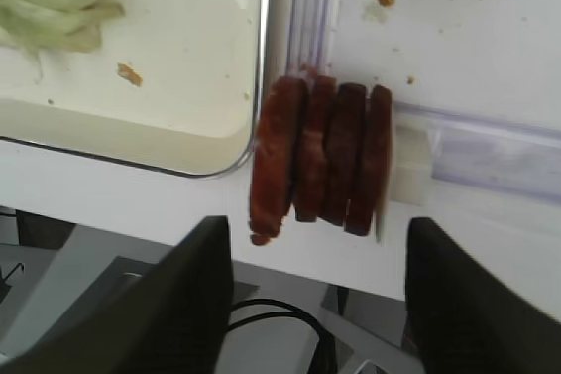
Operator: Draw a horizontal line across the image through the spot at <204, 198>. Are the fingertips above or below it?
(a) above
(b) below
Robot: b
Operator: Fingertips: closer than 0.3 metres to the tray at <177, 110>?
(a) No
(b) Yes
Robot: b
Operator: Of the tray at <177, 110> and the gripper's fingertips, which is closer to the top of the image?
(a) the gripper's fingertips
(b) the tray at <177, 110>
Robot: b
